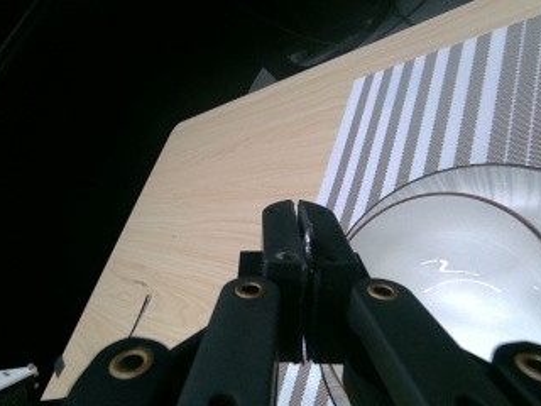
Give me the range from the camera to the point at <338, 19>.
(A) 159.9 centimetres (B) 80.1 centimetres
A
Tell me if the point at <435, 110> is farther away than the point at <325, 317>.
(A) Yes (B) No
A
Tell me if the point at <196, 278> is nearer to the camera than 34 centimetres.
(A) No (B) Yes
A
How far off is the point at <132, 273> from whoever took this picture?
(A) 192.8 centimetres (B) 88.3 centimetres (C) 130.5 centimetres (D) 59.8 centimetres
D
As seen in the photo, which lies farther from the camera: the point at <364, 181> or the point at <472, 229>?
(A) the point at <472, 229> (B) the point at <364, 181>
B
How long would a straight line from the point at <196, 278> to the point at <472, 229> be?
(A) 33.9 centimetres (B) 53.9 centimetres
A
